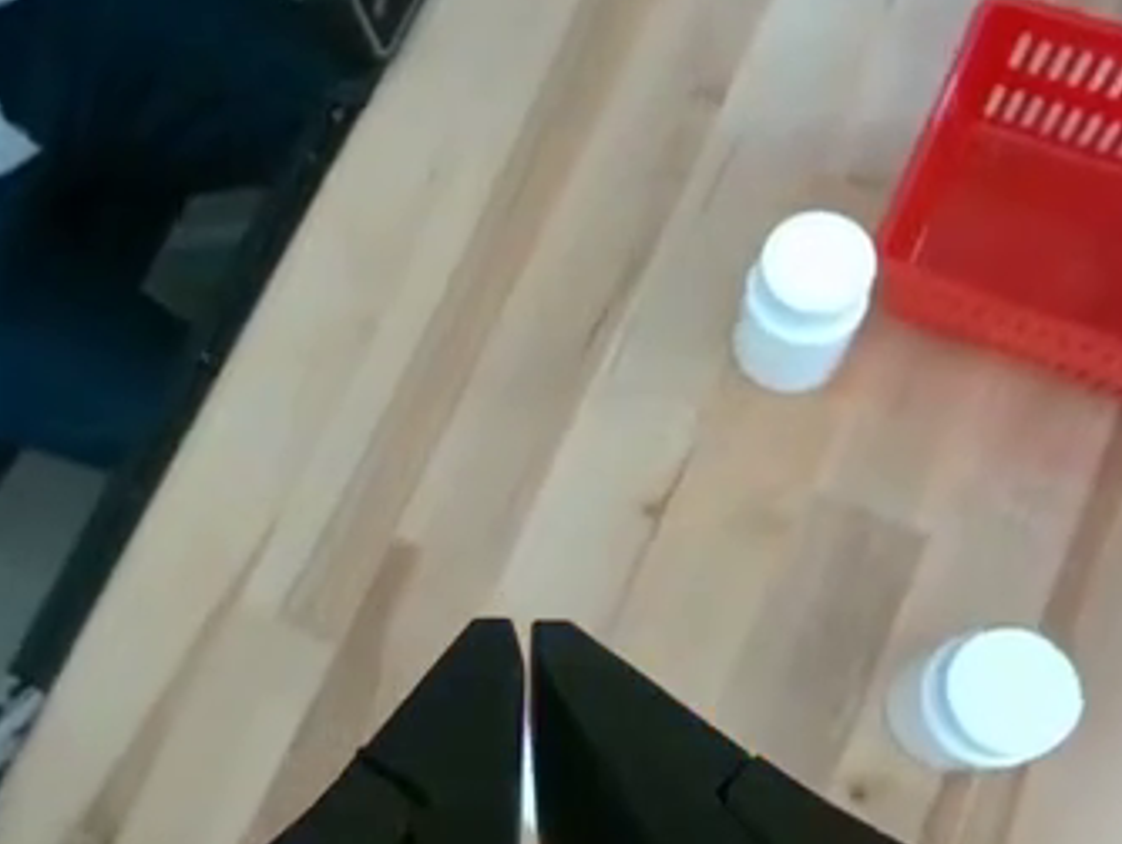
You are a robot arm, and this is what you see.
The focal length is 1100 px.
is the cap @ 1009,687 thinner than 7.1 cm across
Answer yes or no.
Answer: yes
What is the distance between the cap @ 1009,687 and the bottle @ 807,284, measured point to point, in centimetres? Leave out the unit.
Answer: 13.7
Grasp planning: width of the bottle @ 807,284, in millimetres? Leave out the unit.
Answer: 40
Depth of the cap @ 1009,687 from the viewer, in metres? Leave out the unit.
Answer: 0.321
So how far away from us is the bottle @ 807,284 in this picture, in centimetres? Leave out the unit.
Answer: 34.8
